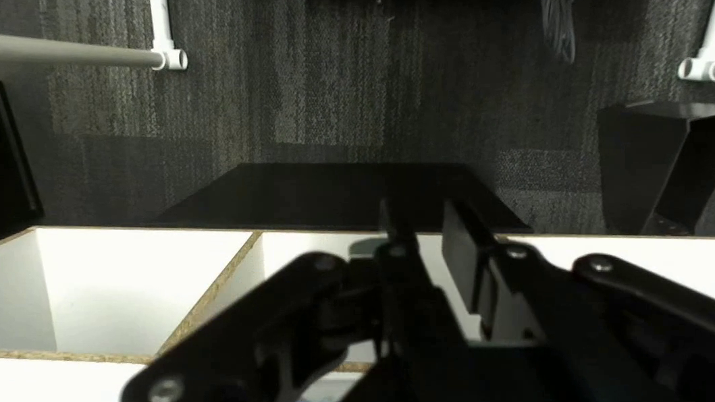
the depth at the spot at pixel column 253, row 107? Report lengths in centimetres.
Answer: About 105.7cm
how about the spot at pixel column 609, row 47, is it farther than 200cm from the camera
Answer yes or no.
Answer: No
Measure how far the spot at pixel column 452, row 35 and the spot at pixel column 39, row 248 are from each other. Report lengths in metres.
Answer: About 0.814m
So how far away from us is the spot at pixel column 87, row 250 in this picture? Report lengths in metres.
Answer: About 0.626m
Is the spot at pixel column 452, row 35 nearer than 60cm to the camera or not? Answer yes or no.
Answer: No
